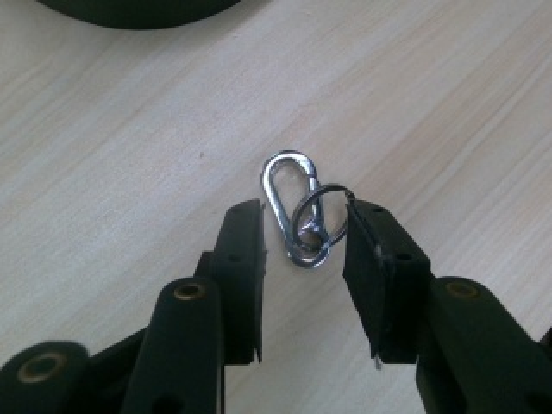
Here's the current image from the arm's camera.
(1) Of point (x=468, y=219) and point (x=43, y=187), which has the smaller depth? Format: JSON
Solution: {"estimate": "point (x=43, y=187)"}
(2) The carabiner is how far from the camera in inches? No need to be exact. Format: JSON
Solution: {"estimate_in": 6}
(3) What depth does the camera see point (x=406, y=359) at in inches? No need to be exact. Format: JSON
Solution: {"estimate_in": 3}
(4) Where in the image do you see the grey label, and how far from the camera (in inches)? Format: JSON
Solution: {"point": null, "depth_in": null}
